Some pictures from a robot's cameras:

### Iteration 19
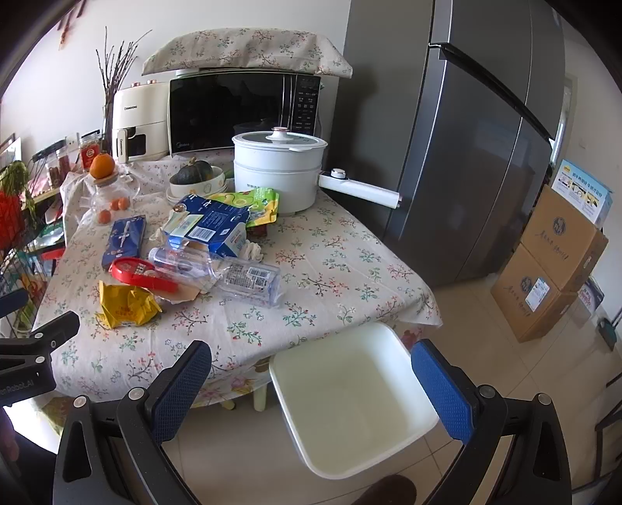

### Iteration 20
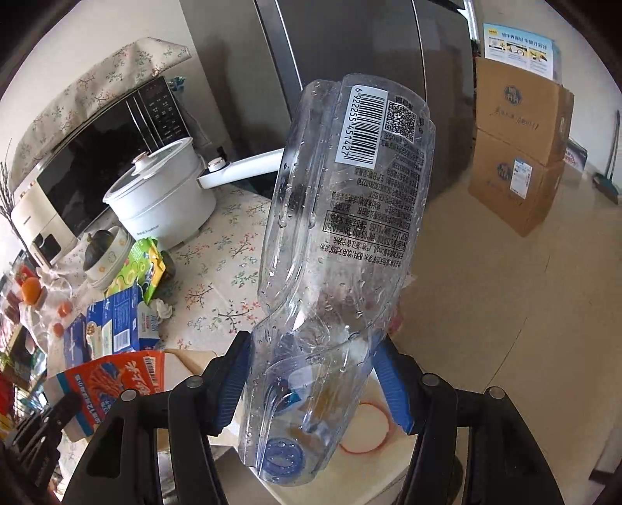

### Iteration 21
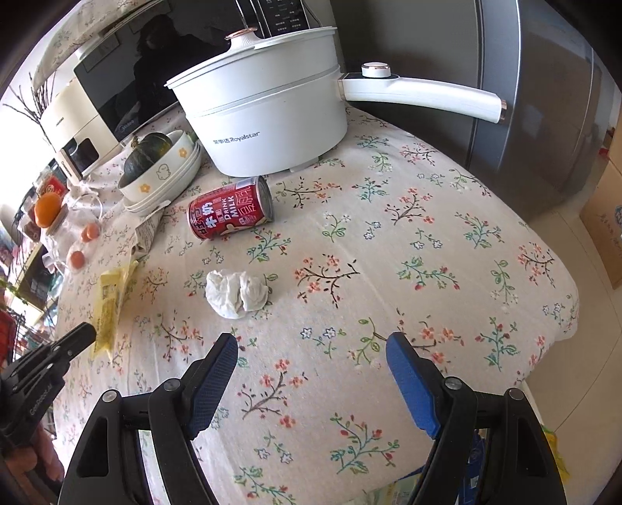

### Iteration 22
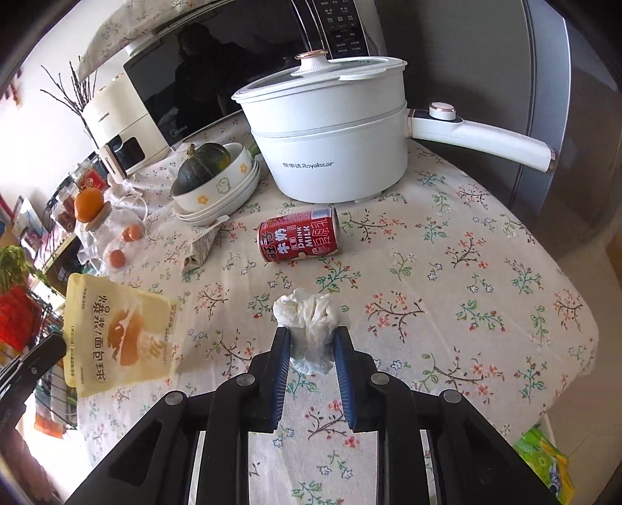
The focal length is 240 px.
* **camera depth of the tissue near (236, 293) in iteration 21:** 18cm.
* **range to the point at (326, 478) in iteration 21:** 12cm.
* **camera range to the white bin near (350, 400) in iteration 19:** 42cm.
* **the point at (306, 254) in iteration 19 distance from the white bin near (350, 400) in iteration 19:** 30cm.
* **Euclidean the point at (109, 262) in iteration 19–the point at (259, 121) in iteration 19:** 55cm.
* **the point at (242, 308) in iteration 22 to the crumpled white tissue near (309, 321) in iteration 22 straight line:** 17cm.
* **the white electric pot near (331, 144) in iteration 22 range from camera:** 23cm.
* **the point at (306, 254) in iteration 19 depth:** 46cm.
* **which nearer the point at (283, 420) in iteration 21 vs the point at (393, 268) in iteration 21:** The point at (283, 420) in iteration 21.
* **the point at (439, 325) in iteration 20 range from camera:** 53cm.
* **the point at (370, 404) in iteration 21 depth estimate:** 14cm.
